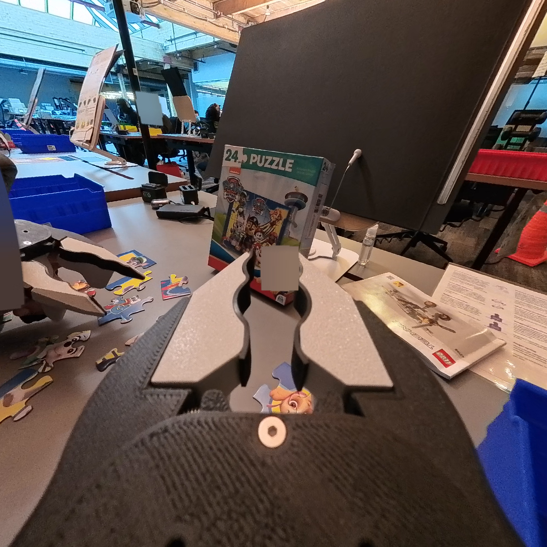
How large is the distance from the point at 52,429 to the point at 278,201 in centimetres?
34.7

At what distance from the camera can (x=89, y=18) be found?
476.6 centimetres

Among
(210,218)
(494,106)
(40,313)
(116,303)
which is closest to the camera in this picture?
(494,106)

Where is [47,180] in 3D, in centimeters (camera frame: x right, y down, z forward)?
(-60.7, -25.0, 61.6)

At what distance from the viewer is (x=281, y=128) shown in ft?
1.299

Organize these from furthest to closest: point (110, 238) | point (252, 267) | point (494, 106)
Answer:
point (110, 238) → point (494, 106) → point (252, 267)

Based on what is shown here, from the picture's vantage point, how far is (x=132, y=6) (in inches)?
179.67

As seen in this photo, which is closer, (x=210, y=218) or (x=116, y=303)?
(x=116, y=303)

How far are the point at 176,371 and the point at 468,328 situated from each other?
40.5 centimetres

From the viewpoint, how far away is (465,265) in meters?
1.900

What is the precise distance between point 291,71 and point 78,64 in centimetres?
736.4

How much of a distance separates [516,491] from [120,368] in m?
0.192

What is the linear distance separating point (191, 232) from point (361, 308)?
580mm

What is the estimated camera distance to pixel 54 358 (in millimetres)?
272

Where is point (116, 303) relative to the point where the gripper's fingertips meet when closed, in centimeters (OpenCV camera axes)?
(-24.4, 6.2, 20.4)

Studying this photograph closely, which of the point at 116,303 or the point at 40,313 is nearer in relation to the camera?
the point at 40,313

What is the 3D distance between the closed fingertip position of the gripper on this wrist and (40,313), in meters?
0.316

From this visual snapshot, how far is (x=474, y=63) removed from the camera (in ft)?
0.804

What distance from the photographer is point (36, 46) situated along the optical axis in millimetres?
4418

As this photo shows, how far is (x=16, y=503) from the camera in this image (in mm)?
171

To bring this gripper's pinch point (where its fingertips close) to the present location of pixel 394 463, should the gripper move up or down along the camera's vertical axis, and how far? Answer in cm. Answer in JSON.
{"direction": "down", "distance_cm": 5.2}

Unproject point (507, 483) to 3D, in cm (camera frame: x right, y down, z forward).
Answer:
(12.9, 11.5, 12.6)

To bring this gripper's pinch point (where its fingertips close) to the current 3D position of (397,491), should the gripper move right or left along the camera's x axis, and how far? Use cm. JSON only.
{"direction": "right", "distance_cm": 2.3}

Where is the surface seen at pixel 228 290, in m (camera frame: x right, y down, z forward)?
(-0.019, 0.007, 0.098)

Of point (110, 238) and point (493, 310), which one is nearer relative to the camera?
point (493, 310)

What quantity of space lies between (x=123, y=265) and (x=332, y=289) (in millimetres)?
290

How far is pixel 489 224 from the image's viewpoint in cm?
283.5
